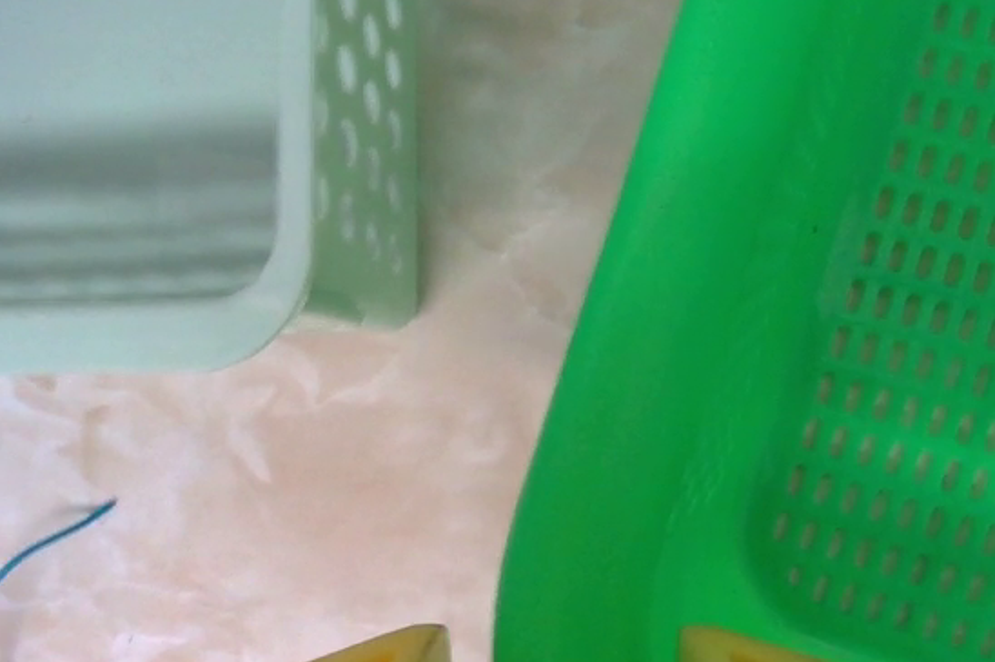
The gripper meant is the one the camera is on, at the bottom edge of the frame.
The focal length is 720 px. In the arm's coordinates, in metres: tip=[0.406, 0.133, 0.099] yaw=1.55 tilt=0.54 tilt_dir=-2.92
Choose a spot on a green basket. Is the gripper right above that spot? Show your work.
Green basket: at (839, 436)
Going straight down, the gripper lands at: (564, 659)
Offset right in the picture ≈ 0.054 m
Offset up in the picture ≈ 0.029 m
Picture right, in the arm's axes = (cos(yaw), sin(yaw)) = (cos(1.55), sin(1.55)) = (0.021, 1.000)
Picture up, in the arm's axes = (-sin(yaw), cos(yaw)) = (-1.000, 0.021)
Move = offset right × picture right + offset up × picture up = 0.054 × (0.021, 1.000) + 0.029 × (-1.000, 0.021) = (-0.028, 0.055) m
New position = tip + move = (0.406, 0.133) + (-0.028, 0.055) = (0.378, 0.188) m
Distance to move = √((-0.028)² + 0.055²) = 0.062 m
Lined up (within 0.02 m)? 0.062 ≥ 0.02, so no
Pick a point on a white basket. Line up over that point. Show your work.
White basket: at (149, 173)
Going straight down, the gripper lands at: (564, 659)
Offset right in the picture ≈ -0.126 m
Offset up in the picture ≈ 0.102 m
Picture right, in the arm's axes = (cos(yaw), sin(yaw)) = (cos(1.55), sin(1.55)) = (0.021, 1.000)
Picture up, in the arm's axes = (-sin(yaw), cos(yaw)) = (-1.000, 0.021)
Move = offset right × picture right + offset up × picture up = -0.126 × (0.021, 1.000) + 0.102 × (-1.000, 0.021) = (-0.105, -0.124) m
New position = tip + move = (0.406, 0.133) + (-0.105, -0.124) = (0.301, 0.009) m
Distance to move = √((-0.105)² + (-0.124)²) = 0.162 m
Lined up before the move (within 0.02 m)? 0.162 ≥ 0.02, so no
